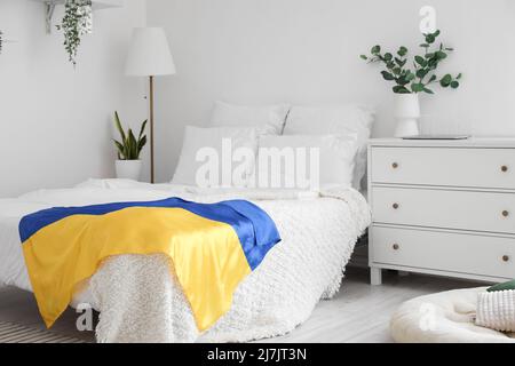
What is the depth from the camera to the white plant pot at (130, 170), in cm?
533.2
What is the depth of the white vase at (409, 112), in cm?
439.5
